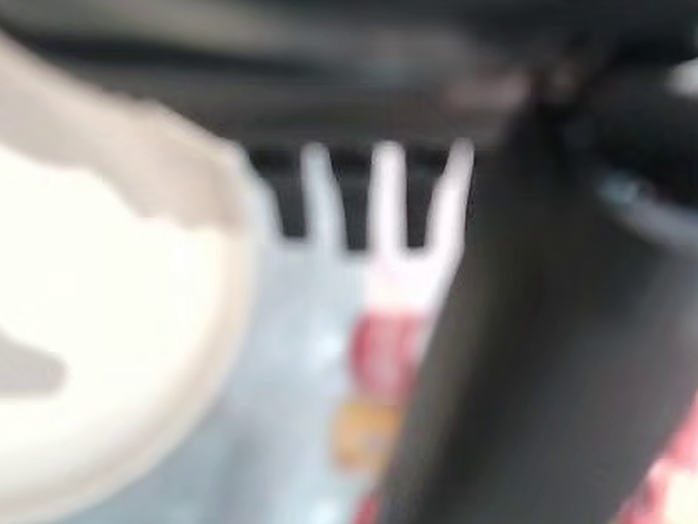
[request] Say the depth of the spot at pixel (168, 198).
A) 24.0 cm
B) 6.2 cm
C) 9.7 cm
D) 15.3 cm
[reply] A
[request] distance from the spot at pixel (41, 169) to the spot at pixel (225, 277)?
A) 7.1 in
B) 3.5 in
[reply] B
